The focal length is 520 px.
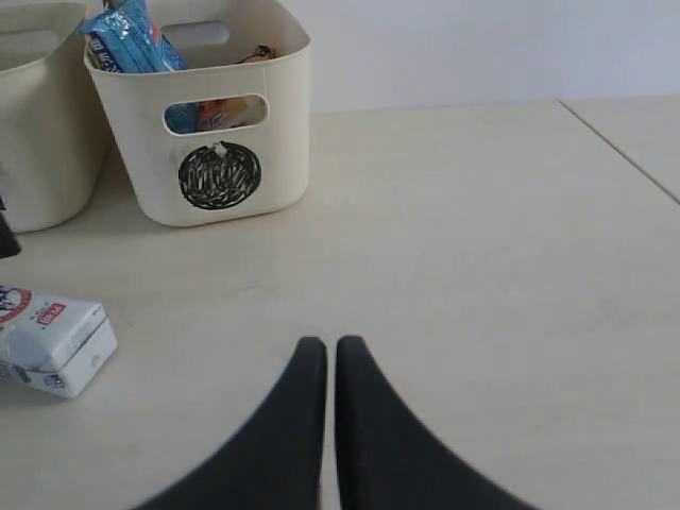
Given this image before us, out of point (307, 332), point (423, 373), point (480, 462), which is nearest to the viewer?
point (480, 462)

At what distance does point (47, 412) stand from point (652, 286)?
1.387 feet

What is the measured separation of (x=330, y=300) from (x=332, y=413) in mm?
287

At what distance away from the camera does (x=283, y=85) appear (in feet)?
1.34

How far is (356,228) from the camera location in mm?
464

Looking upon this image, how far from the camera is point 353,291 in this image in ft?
1.30

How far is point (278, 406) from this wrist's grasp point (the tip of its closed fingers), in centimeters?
3.6

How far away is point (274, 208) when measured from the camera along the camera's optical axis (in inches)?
18.88

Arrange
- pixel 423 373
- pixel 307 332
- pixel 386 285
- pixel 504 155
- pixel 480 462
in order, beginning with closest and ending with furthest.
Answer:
pixel 480 462 → pixel 423 373 → pixel 307 332 → pixel 386 285 → pixel 504 155

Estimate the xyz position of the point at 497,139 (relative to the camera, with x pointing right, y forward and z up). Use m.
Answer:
(0.181, 0.597, 0.105)

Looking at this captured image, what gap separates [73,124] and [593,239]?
17.91 inches

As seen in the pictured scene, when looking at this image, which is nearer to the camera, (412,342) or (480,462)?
(480,462)

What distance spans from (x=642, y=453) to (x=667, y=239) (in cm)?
21.9

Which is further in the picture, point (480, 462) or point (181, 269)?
point (181, 269)

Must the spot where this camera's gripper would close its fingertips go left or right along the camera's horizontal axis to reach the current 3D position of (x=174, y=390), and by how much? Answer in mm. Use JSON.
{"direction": "left", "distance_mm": 101}

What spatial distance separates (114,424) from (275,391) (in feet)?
0.87

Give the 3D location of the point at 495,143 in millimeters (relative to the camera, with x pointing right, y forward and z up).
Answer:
(176, 589, 99)

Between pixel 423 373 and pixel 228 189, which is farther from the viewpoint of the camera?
pixel 228 189

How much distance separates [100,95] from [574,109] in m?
0.54

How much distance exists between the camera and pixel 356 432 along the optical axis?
0.08 m

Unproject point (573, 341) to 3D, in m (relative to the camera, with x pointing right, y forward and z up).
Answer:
(0.158, 0.355, -0.073)

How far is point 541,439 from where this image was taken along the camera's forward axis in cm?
29.7

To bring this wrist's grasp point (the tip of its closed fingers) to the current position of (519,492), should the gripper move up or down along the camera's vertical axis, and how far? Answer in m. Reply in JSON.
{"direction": "down", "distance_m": 0.103}

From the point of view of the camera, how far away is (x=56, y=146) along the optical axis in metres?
0.44

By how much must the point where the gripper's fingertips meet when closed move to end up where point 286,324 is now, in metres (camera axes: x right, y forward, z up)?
(-0.036, 0.252, -0.033)

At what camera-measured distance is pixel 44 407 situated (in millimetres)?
321

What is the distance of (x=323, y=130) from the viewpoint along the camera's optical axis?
629 mm
